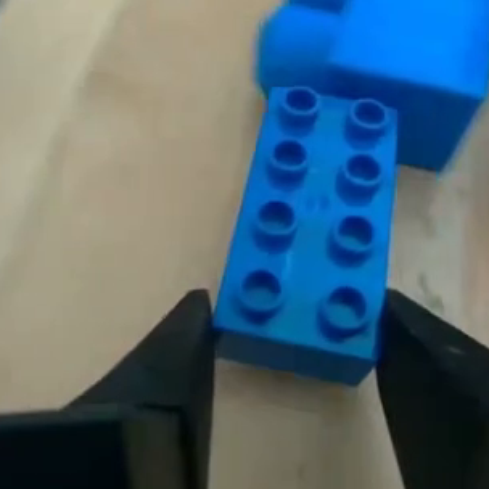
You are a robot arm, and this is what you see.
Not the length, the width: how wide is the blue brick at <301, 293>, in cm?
3.1 cm
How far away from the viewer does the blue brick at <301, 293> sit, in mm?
100 mm
